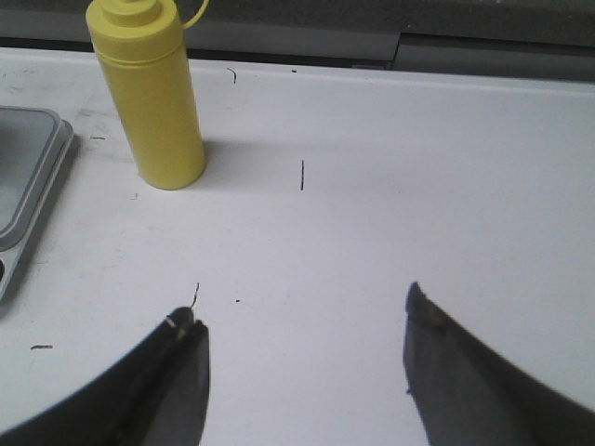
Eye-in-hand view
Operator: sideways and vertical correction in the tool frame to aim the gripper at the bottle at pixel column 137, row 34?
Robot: 4 inches left, 3 inches up.
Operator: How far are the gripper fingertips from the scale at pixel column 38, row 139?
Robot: 15 inches.
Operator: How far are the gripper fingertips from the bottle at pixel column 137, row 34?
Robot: 10 inches.
